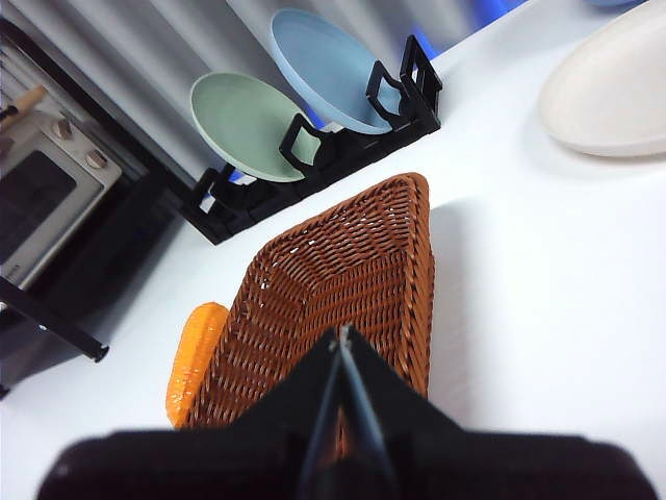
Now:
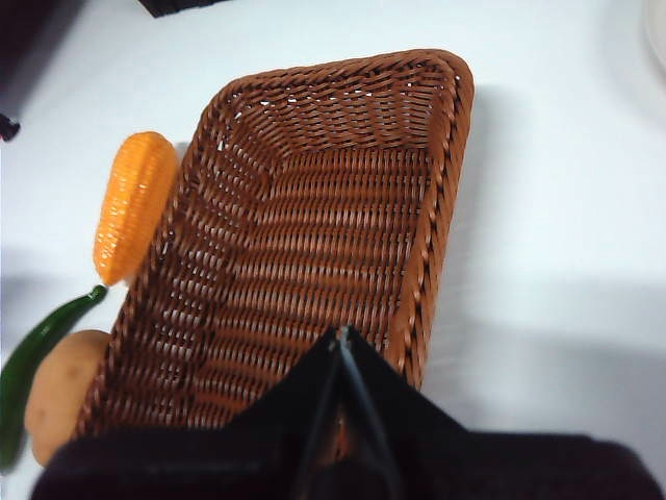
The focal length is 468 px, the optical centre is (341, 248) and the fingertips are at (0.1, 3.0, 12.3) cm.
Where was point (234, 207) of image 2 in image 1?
[276, 328]
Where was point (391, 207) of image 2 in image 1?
[391, 291]
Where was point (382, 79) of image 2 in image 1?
[369, 204]
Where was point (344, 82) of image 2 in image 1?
[344, 215]
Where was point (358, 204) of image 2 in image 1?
[371, 295]
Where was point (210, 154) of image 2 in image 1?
[255, 292]
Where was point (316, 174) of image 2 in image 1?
[338, 289]
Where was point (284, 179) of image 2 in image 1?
[314, 302]
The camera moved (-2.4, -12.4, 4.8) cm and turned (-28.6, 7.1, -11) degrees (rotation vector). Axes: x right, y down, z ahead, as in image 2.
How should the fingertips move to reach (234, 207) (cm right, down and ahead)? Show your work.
Same point in image 1: (276, 328)
Lens distortion: small
With the camera's turn undone = (276, 328) rotated by (28.6, -7.1, 11) degrees = (218, 66)
Disparity in y = 66 - 207 = -141 px
Pixels from centre = 66 - 248 = -182 px
Depth = (focal length × move down - pixels from centre × move ahead) / disparity = (468 × (-12.4) - (-182) × 4.8) / (-141) = (-5803.2 - (-873.6)) / (-141) = -4929.6 / (-141) = 35.0 cm
Right of the camera = (x - centre x) × depth / focal length = (234 - 341) × 35.0 / 468 = -8.0 cm
Down from the camera = (y - centre y) × depth / focal length = (207 - 248) × 35.0 / 468 = -3.1 cm
Offset = (right, down, depth) - fingertips = (-8.0, -3.1, 35.0) - (0.1, 3.0, 12.3) = (-8.1, -6.1, 22.7) cm
Between the fingers? no
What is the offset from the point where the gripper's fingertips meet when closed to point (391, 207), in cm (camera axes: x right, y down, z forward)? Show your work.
Same point in image 1: (391, 291)
Lens distortion: small
With the camera's turn undone = (391, 291) rotated by (28.6, -7.1, 11) degrees = (348, 52)
Disparity in y = 52 - 207 = -155 px
Pixels from centre = 52 - 248 = -196 px
Depth = (focal length × move down - pixels from centre × move ahead) / disparity = (468 × (-12.4) - (-196) × 4.8) / (-155) = (-5803.2 - (-940.8)) / (-155) = -4862.4 / (-155) = 31.4 cm
Right of the camera = (x - centre x) × depth / focal length = (391 - 341) × 31.4 / 468 = 3.4 cm
Down from the camera = (y - centre y) × depth / focal length = (207 - 248) × 31.4 / 468 = -2.8 cm
Offset = (right, down, depth) - fingertips = (3.4, -2.8, 31.4) - (0.1, 3.0, 12.3) = (3.3, -5.8, 19.1) cm
Between the fingers? no
